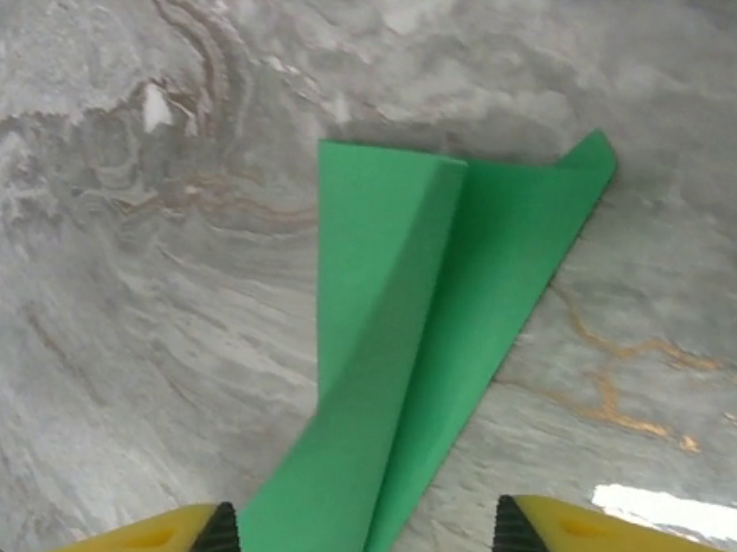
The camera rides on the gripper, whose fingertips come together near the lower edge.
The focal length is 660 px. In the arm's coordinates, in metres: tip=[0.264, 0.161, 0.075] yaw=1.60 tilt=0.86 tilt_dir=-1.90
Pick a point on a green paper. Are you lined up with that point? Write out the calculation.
Green paper: at (441, 248)
Where the gripper would land, going straight down: (593, 412)
Gap right in the image ≈ -0.038 m
Gap up in the image ≈ 0.032 m
Image right, in the arm's axes = (cos(yaw), sin(yaw)) = (cos(1.60), sin(1.60)) = (-0.029, 1.000)
Image up, in the arm's axes = (-sin(yaw), cos(yaw)) = (-1.000, -0.029)
Move = gap right × image right + gap up × image up = -0.038 × (-0.029, 1.000) + 0.032 × (-1.000, -0.029) = (-0.031, -0.039) m
Goal = tip + move = (0.264, 0.161) + (-0.031, -0.039) = (0.233, 0.122) m
Distance to move = √((-0.031)² + (-0.039)²) = 0.050 m
Lined up (within 0.02 m)? 0.050 ≥ 0.02, so no
